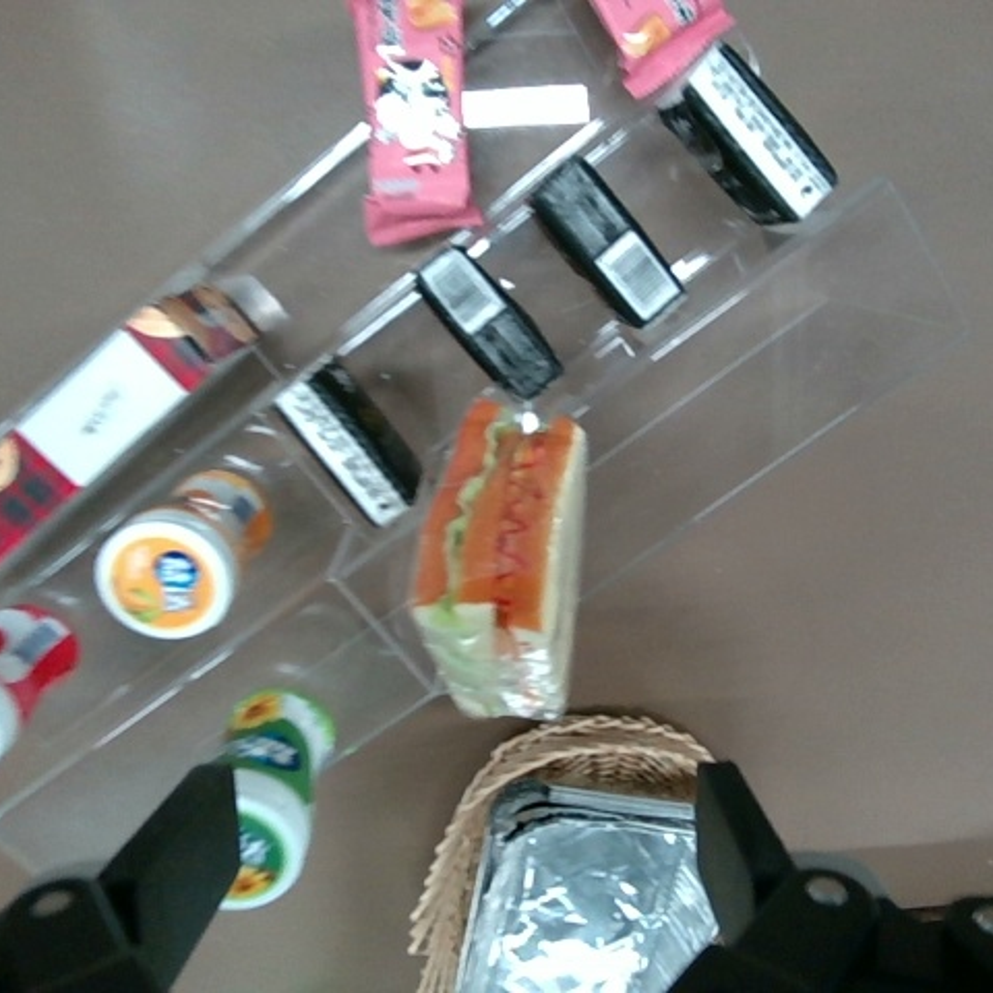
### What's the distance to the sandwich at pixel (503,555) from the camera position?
268mm

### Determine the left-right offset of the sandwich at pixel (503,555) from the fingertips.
2mm to the right

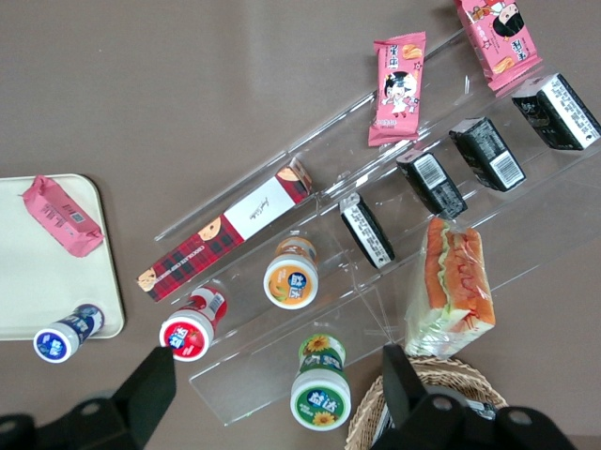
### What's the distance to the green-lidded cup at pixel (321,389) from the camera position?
322mm

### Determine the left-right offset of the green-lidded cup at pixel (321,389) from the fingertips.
24mm to the right

